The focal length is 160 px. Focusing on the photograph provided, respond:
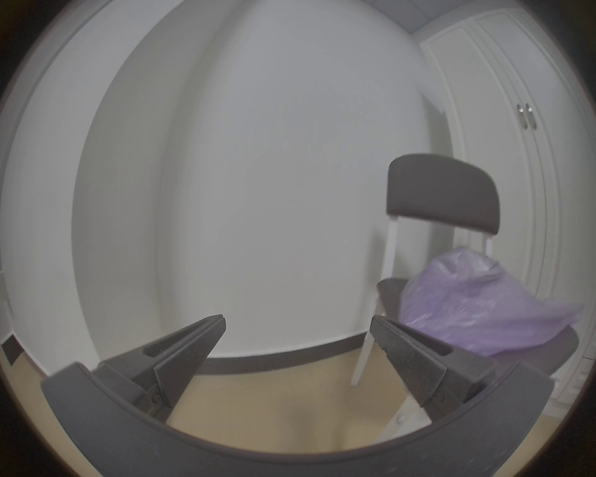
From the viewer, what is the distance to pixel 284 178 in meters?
0.472

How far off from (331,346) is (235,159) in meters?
0.770

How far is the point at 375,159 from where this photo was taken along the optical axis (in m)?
0.590

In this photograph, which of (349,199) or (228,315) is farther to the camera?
(349,199)

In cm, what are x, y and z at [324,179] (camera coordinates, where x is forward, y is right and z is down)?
(51.9, 8.9, -20.2)

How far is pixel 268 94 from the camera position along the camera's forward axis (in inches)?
16.44

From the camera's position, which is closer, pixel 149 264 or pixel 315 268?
pixel 149 264

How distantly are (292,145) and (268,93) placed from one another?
0.210 meters

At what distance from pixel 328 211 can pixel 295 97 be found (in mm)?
425

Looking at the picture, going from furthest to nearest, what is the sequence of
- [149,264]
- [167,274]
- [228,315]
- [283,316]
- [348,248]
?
1. [348,248]
2. [283,316]
3. [228,315]
4. [167,274]
5. [149,264]

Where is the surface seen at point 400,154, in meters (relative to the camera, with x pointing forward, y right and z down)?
(0.641, 0.500, -0.409)

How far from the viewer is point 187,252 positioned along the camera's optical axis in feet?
1.295

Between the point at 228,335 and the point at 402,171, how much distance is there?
72.2cm

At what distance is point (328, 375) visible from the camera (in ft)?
1.626

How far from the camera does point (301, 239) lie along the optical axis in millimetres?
510

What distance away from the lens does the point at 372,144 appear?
0.579 meters

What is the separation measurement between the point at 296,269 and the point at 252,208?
231 millimetres

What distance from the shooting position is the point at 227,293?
17.38 inches

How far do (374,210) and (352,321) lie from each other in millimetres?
474

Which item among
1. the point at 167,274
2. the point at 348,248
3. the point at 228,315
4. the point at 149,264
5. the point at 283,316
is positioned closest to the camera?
the point at 149,264

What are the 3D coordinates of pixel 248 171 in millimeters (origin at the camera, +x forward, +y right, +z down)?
(433, -143, -195)

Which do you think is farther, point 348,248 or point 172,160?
point 348,248

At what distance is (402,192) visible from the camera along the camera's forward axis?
14.83 inches
